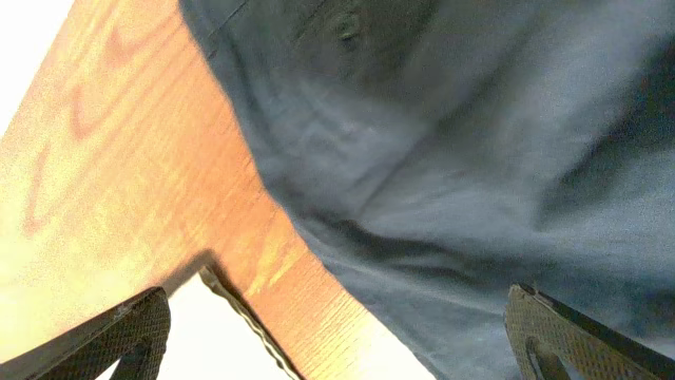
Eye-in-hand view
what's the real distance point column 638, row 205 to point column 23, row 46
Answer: about 0.479 meters
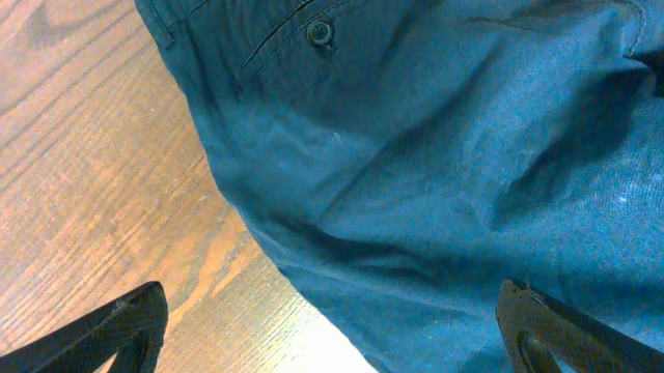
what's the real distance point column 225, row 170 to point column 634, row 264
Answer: about 0.239 meters
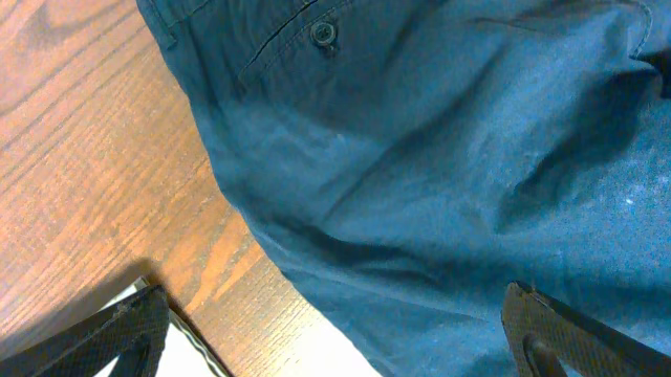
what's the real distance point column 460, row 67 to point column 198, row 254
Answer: about 0.236 meters
